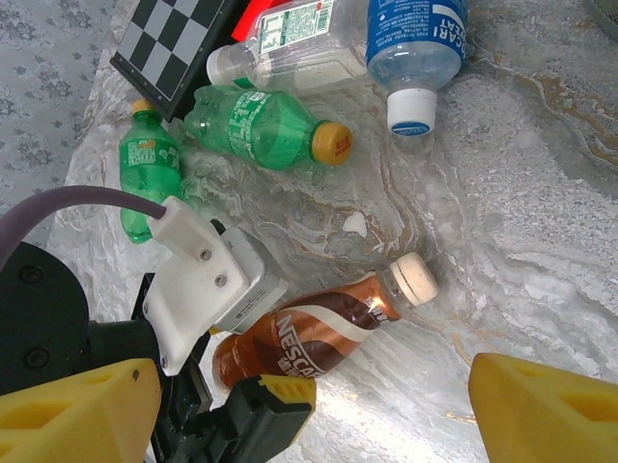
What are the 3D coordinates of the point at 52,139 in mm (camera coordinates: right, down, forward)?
(-426, -153, 617)

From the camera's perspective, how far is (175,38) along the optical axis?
0.400 metres

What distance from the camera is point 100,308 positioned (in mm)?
481

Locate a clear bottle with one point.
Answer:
(290, 43)

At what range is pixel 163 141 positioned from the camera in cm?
39.6

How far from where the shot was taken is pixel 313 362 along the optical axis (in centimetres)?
23.3

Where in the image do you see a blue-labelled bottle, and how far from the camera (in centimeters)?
[415, 39], 22.1 centimeters

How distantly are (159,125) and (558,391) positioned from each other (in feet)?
1.412

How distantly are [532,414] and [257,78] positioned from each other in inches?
11.98

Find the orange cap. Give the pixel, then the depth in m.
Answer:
(332, 143), 0.264 m

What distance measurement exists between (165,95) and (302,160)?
199mm

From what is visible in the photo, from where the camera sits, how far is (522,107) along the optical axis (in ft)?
0.781

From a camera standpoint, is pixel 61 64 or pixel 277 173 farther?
pixel 61 64

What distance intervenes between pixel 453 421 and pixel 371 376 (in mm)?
59

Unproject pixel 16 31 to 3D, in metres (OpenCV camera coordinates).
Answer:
(-0.430, -0.294, 0.548)

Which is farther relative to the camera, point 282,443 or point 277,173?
point 277,173

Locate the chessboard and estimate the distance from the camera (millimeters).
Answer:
[164, 43], 410 millimeters

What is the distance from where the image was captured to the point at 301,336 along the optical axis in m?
0.233

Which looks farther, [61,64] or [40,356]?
[61,64]

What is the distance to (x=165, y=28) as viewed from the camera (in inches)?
16.28

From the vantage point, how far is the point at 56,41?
58.7cm
